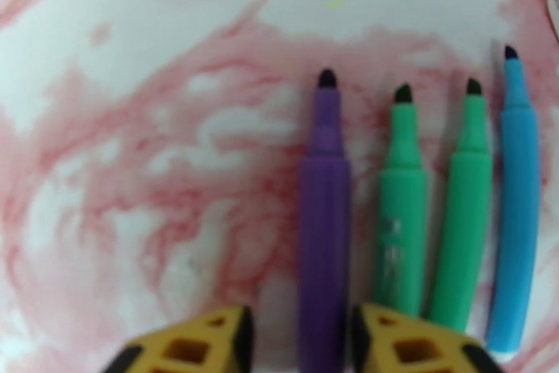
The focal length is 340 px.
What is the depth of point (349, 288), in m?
0.10
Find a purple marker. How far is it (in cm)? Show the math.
Location: (326, 189)
Edges: (299, 242), (349, 242)
Apparent size = 349 - 299 = 50 px
True size ≈ 1.4 cm
Depth = focal length × true size / apparent size = 340 × 1.4 / 50 = 9.5 cm
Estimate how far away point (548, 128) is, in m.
0.12
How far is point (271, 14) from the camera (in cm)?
10.3
